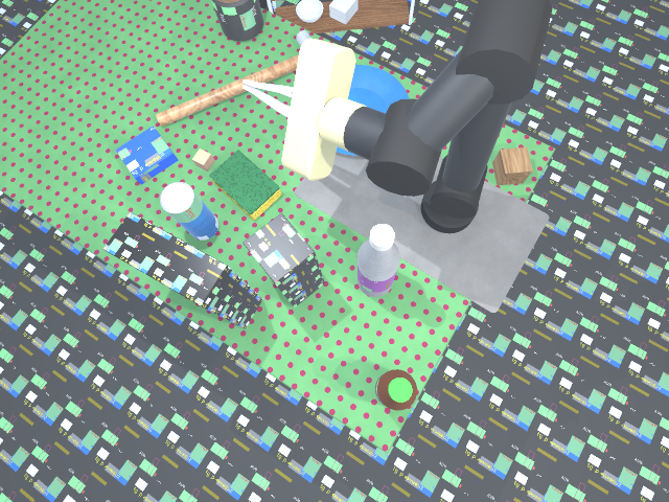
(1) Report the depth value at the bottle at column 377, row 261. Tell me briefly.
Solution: It's 0.580 m away.
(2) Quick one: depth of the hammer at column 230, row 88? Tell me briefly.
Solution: Somewhere near 0.853 m.
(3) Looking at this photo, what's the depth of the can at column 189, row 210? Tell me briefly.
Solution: It's roughly 0.673 m from the lens.
